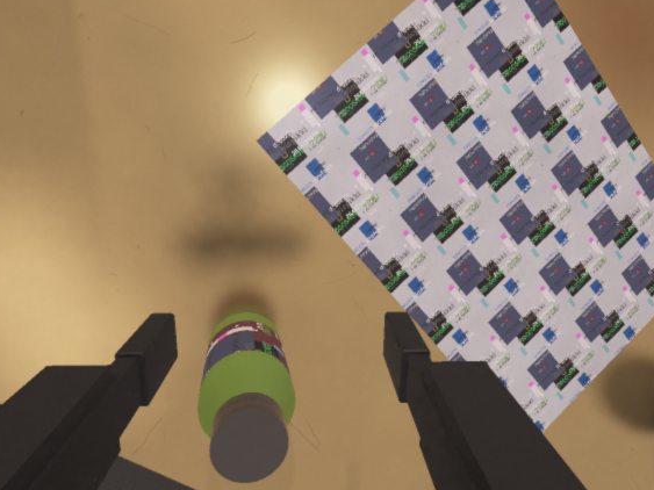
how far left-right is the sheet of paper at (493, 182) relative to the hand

5.3 inches to the right

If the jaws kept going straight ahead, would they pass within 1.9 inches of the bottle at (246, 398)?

yes

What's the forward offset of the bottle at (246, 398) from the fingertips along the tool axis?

~0.3 inches

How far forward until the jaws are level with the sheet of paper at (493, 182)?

~5.2 inches

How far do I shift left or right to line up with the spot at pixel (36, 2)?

5.0 inches to the left

